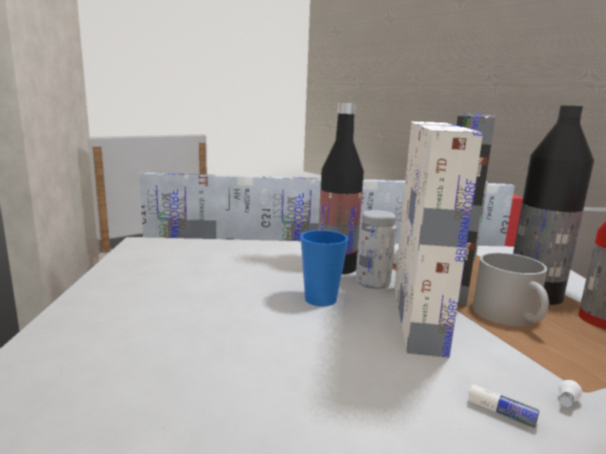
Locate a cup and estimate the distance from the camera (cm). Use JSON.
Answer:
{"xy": [322, 265], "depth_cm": 65.9}

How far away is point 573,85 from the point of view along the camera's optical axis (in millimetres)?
3692

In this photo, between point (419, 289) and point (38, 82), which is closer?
point (419, 289)

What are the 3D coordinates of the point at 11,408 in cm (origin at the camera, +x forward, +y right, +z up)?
(44.2, -28.8, -17.9)

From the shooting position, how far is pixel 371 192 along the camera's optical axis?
1.12 metres

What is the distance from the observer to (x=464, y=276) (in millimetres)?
696

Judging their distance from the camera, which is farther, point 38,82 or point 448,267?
point 38,82

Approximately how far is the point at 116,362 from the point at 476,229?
525mm

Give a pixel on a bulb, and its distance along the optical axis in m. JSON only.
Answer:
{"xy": [569, 392], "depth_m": 0.474}

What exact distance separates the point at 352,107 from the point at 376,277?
0.951ft

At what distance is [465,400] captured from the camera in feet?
1.58

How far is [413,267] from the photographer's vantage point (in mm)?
563

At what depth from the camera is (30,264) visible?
1.27 meters

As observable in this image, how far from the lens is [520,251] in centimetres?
73.3

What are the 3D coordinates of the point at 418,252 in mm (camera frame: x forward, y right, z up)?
(528, 137, -30)

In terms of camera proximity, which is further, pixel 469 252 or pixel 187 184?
pixel 187 184

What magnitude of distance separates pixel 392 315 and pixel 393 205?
511 millimetres

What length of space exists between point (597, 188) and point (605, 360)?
3.75 meters

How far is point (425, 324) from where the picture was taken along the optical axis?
1.812 ft
